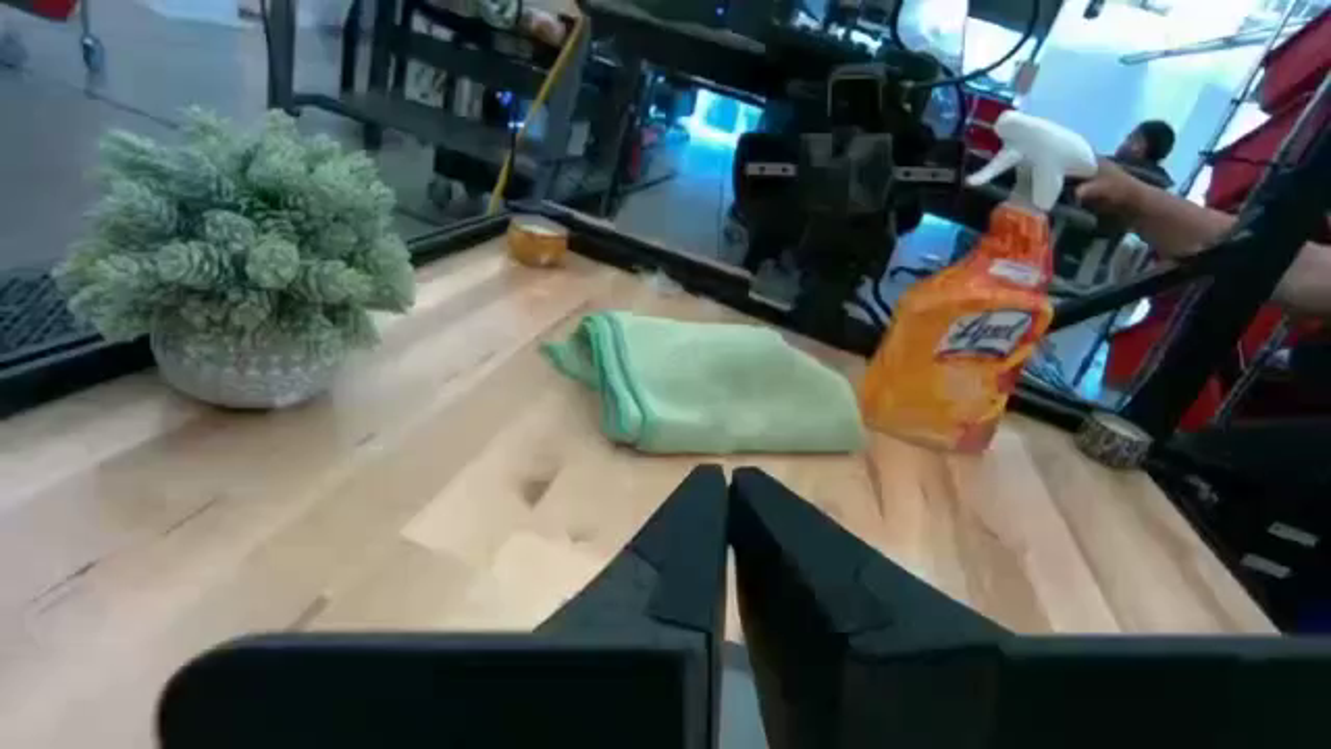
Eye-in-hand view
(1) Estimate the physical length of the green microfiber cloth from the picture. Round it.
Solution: A ruler laid along the green microfiber cloth would read about 9 inches.
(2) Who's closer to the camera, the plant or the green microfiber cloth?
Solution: Between the plant and the green microfiber cloth, the lens is nearest to the plant.
